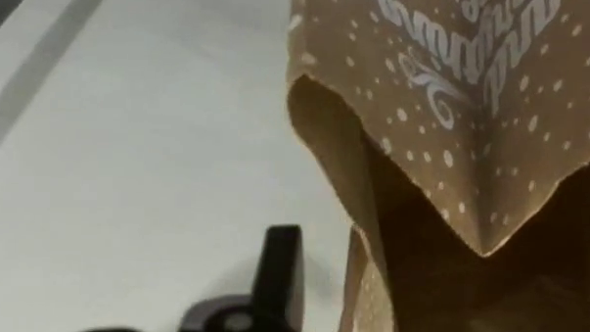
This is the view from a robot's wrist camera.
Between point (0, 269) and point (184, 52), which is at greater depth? Point (184, 52).
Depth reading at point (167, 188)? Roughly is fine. 73 centimeters.
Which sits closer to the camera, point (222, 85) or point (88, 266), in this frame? Point (88, 266).
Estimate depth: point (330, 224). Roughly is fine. 73 centimeters.
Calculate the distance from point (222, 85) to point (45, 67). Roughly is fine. 19 centimeters.
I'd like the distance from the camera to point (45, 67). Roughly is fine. 84 centimeters.
